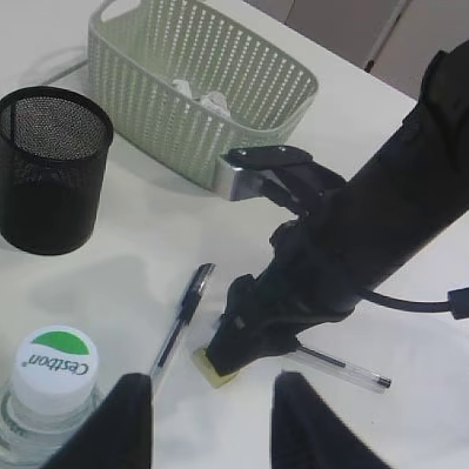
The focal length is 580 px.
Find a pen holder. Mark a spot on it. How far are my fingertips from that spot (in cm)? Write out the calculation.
Where the fingertips would meet: pixel (214, 415), depth ≈ 12.0 cm
Pen holder: pixel (53, 169), depth ≈ 40.1 cm
Forward = object depth - fingertip depth = 40.1 - 12.0 = 28.1 cm
Right of the fingertips ≈ -10.6 cm
Down from the fingertips ≈ -9.6 cm
Straight-line distance = √(forward² + right² + down²) = √(28.1² + (-10.6)² + (-9.6)²) = 31.5 cm
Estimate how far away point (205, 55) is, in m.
0.638
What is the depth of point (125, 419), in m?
0.096
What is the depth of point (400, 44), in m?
1.723
